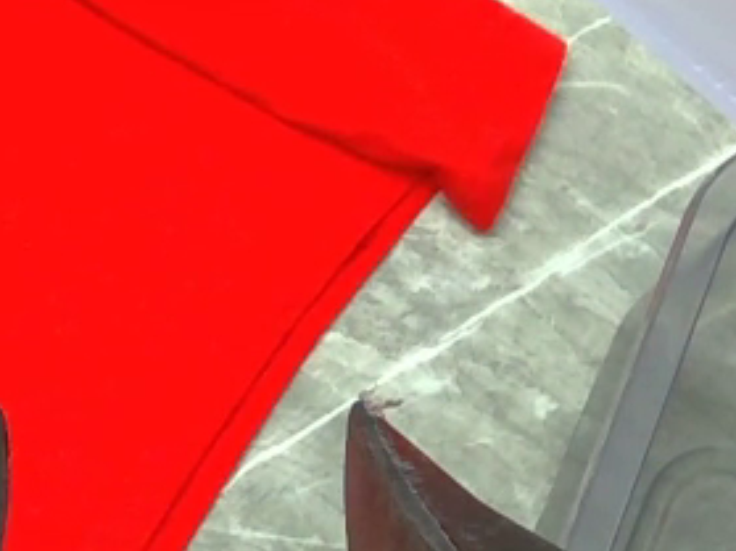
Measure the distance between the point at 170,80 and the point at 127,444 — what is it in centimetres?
12.3

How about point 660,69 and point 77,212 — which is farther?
point 660,69

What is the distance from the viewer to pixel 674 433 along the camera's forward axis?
0.365 metres

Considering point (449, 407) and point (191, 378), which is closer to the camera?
point (191, 378)

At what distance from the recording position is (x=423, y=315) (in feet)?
1.156

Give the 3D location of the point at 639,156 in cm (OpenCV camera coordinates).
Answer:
(9.5, -4.2, 38.9)

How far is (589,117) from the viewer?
38.8 centimetres

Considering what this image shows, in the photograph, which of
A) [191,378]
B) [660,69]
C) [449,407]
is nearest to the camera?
[191,378]

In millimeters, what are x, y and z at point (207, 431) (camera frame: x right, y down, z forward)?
(-51, 49, 321)

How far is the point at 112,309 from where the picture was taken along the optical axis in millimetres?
323

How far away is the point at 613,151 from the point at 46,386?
0.704 feet

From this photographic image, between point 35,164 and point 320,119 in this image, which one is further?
point 320,119

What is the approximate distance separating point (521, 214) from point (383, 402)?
0.083m

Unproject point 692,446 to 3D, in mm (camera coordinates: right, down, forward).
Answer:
(107, 58, 365)

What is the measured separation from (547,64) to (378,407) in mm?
134

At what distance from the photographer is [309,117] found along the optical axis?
0.352 m

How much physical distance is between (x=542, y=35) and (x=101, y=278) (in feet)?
0.576

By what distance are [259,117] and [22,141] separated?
0.262 ft

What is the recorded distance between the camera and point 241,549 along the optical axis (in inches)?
12.46

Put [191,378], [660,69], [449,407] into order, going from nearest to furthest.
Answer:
1. [191,378]
2. [449,407]
3. [660,69]

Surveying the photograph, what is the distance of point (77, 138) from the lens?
1.097 feet

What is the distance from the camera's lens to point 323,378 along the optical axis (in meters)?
0.337

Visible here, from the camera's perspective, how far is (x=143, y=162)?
1.110 ft
